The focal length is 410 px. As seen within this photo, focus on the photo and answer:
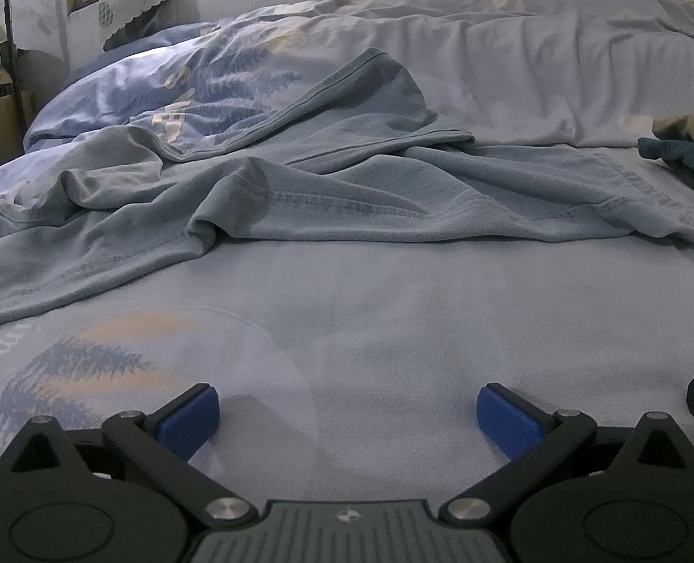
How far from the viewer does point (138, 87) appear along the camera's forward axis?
2.345ft

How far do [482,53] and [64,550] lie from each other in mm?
805

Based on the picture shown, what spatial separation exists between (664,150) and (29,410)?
0.611m

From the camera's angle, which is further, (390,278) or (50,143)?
(50,143)

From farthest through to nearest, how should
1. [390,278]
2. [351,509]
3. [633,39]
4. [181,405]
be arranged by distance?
[633,39] → [390,278] → [181,405] → [351,509]

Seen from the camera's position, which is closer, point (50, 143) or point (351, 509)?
point (351, 509)

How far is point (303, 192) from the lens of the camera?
0.917 feet

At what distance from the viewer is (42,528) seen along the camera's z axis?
0.043 m

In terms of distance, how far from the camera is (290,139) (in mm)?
463

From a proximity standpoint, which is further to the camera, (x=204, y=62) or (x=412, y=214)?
(x=204, y=62)

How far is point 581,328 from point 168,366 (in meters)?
0.190

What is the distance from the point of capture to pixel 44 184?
37.7 cm

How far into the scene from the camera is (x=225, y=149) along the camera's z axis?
484 millimetres

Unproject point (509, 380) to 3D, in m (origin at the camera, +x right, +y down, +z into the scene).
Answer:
(0.063, 0.038, 0.148)

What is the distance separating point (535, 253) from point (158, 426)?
0.711ft

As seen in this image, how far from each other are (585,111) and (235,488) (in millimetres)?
729

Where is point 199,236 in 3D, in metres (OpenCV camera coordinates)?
(-0.100, -0.031, 0.266)

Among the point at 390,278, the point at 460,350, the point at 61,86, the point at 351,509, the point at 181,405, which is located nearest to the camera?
the point at 351,509

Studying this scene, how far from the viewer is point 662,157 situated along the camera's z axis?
0.370 m

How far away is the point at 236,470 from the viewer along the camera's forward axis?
0.122 metres

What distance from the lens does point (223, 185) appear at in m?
0.268

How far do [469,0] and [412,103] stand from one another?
0.658 meters

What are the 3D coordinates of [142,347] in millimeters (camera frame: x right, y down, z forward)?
(-100, 32, 182)
